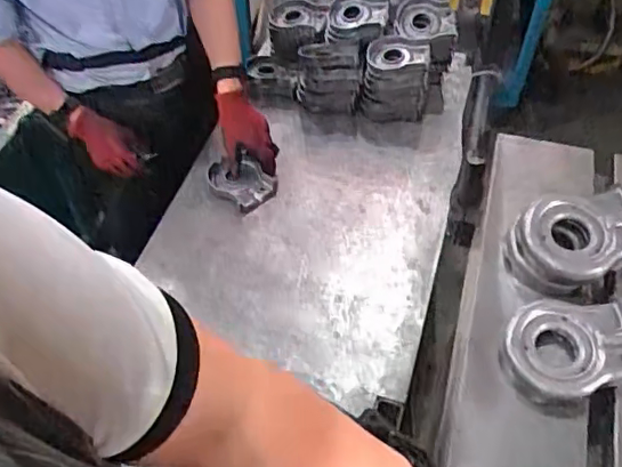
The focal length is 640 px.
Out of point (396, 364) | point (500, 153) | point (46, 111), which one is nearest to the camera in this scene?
point (500, 153)

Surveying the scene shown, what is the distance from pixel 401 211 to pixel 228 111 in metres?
0.375

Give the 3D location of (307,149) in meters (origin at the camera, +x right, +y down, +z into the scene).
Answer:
(-0.007, -0.180, 1.358)

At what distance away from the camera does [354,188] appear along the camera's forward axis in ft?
3.965

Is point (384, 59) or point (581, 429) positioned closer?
point (581, 429)

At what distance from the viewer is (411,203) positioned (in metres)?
1.193

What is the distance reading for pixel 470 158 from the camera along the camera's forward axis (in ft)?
2.577

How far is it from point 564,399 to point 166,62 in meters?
0.919

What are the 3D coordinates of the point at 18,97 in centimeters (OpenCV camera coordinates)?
(-54.5, -25.4, 121.0)

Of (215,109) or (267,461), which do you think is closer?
(267,461)

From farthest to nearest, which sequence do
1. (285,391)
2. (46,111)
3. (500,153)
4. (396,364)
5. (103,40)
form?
(46,111), (103,40), (396,364), (500,153), (285,391)

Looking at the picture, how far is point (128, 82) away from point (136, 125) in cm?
8.2

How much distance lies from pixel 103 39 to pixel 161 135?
0.690 feet

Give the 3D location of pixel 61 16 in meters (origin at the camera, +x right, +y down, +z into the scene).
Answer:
(-0.411, -0.357, 1.060)

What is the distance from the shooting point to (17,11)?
1057 millimetres

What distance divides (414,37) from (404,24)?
37 mm

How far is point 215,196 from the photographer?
49.15 inches

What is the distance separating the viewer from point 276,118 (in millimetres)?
1335

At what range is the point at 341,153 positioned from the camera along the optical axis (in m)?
1.334

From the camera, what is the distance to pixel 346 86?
4.277 ft

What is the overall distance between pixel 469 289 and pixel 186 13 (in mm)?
729

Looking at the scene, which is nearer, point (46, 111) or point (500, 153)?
point (500, 153)

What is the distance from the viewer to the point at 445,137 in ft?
4.265
